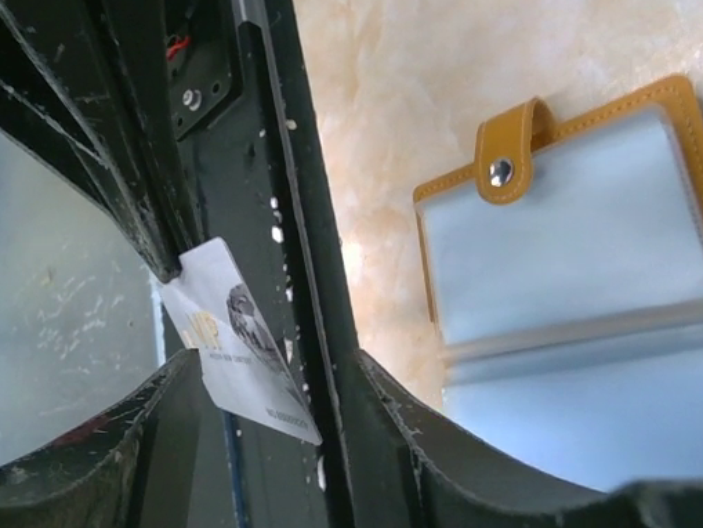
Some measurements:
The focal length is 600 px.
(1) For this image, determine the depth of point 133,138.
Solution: 146 millimeters.
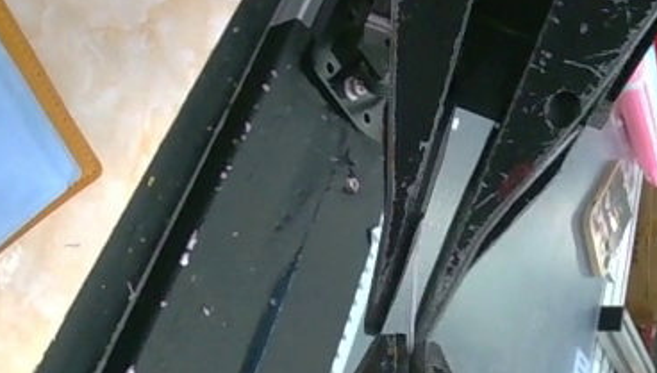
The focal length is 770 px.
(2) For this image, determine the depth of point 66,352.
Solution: 294 millimeters.
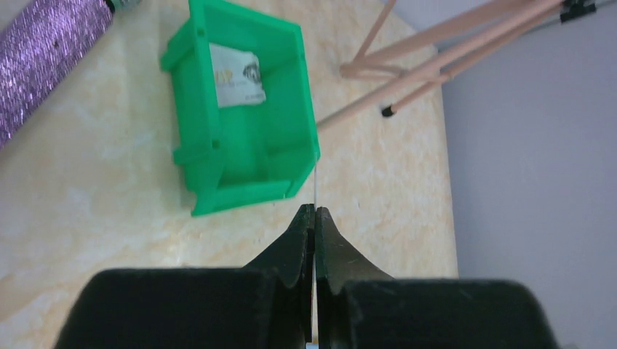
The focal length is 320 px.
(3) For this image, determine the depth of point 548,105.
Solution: 673 millimeters.
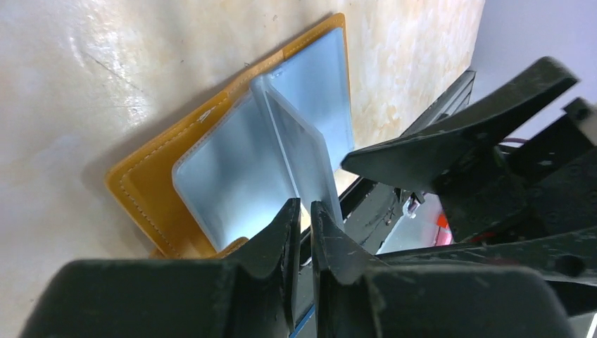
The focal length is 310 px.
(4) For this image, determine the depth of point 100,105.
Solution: 98 millimeters.
